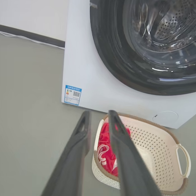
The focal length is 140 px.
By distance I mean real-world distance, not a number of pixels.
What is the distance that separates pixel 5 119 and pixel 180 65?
64.8 cm

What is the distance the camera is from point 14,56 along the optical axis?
792mm

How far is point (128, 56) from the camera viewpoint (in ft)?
1.345

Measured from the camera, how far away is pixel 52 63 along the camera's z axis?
0.815 meters

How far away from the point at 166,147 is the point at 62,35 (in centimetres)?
90.8

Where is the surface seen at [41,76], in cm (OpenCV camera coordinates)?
(-29.6, -11.5, 72.0)

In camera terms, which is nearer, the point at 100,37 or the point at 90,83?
the point at 100,37

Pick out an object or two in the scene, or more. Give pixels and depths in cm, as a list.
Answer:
- basket (160, 142): 51.6 cm

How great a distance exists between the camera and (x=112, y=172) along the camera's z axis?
0.397 m

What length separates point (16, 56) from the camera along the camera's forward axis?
79.1 cm

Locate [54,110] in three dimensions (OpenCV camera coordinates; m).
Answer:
(-0.186, 0.055, 0.591)

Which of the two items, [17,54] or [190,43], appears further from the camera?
[17,54]

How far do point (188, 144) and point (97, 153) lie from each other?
495 mm

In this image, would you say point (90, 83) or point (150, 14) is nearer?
point (150, 14)

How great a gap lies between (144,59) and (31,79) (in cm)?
55.5

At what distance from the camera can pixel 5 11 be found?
86.8 cm

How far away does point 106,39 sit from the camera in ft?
1.221

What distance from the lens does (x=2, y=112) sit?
53.6 centimetres
